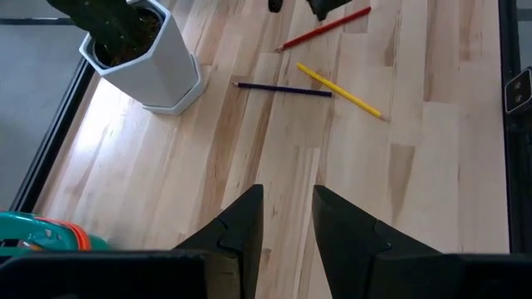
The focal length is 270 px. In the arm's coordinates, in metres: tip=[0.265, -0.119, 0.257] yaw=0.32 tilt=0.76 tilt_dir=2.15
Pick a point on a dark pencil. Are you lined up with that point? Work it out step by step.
Dark pencil: at (283, 89)
Spot straight below the gripper: (325, 240)
Error right in the image ≈ -0.050 m
Error up in the image ≈ 0.238 m
Image right, in the arm's axes = (cos(yaw), sin(yaw)) = (cos(0.32), sin(0.32)) = (0.949, 0.315)
Image up, in the arm's axes = (-sin(yaw), cos(yaw)) = (-0.315, 0.949)
Move = error right * image right + error up * image up = -0.050 * (0.949, 0.315) + 0.238 * (-0.315, 0.949) = (-0.122, 0.210) m
New position = tip + move = (0.265, -0.119) + (-0.122, 0.210) = (0.143, 0.091) m
Length of the move = sqrt((-0.122)^2 + 0.210^2) = 0.243 m
Lined up (within 0.02 m)? 0.243 >= 0.02, so no
